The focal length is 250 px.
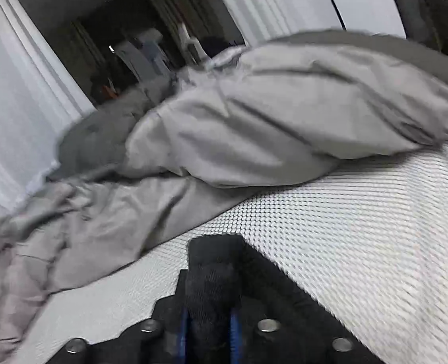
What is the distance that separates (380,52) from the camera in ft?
0.96

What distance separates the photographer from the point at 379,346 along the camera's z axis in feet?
0.53

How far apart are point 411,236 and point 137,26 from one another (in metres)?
4.89

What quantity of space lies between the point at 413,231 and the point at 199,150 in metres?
0.35

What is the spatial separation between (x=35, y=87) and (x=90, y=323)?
163.1 cm

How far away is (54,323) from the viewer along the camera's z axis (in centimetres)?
40.9

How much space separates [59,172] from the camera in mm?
681

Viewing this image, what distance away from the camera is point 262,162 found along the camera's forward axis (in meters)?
0.39

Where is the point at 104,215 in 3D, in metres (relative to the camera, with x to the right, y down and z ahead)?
(-0.269, 0.069, 0.500)

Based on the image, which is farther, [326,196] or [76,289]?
[76,289]

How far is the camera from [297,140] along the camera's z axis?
35.3 cm

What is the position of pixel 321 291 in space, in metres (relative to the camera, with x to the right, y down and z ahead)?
(0.116, 0.122, 0.247)

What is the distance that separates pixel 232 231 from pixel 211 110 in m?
0.20

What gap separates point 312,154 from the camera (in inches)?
14.15

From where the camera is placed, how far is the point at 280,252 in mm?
318

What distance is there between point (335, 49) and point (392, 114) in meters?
0.14

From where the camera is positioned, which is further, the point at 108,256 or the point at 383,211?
the point at 108,256

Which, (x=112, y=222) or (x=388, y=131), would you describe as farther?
(x=112, y=222)

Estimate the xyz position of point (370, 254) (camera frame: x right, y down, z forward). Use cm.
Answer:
(17.7, 8.0, 24.6)

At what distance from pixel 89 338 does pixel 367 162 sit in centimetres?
58.4

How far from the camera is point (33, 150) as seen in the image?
58.61 inches
